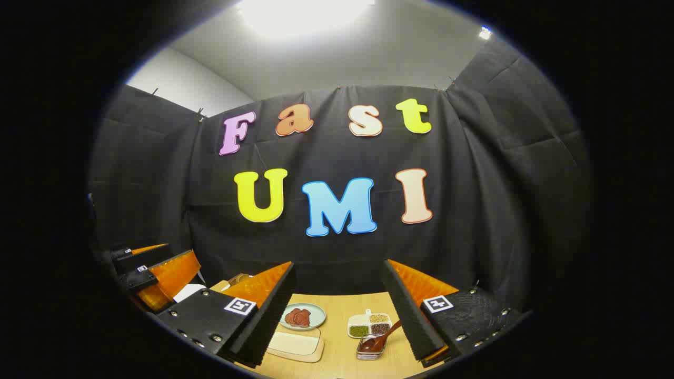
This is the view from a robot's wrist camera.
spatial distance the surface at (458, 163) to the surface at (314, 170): 779 millimeters
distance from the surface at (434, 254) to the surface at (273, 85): 2771 millimeters
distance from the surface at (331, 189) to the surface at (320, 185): 61 millimeters
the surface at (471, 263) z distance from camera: 609 millimeters
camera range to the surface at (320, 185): 801 millimeters
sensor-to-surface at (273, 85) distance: 1829 millimeters
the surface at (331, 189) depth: 796 millimeters
